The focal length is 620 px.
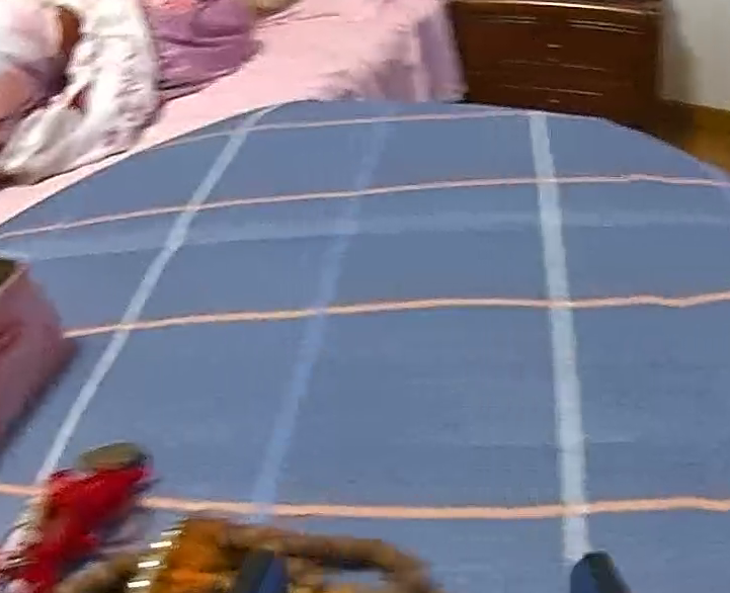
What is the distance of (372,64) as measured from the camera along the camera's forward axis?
1.161 meters

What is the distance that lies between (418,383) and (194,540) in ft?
0.300

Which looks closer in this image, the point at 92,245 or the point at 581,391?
the point at 581,391

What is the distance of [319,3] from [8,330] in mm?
1415

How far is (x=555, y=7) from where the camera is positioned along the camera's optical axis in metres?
1.368

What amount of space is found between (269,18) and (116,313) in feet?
4.724

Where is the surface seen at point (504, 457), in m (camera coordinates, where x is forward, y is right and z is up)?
(0.178, 0.042, -0.048)

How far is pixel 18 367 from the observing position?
235 mm

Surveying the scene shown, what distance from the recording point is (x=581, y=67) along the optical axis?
142.3 cm

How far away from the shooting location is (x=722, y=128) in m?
1.706

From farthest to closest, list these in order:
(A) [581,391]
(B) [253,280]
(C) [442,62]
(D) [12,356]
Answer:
(C) [442,62] → (B) [253,280] → (D) [12,356] → (A) [581,391]

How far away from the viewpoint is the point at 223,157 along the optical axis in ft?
1.226

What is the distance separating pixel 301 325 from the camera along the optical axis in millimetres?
243

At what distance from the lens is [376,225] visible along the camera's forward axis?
288mm

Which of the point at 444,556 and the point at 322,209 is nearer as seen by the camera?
the point at 444,556

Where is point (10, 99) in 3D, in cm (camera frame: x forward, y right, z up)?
(89.4, -59.4, 35.6)

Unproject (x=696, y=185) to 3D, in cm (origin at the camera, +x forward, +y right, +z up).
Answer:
(27.5, 16.1, 6.1)

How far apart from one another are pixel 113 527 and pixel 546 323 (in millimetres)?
166

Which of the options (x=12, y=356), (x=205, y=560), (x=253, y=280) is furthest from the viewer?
(x=253, y=280)

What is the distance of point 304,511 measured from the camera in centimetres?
17.5

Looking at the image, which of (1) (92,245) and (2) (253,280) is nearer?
(2) (253,280)

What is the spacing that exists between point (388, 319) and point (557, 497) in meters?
0.099

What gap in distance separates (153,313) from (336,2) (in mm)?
1362
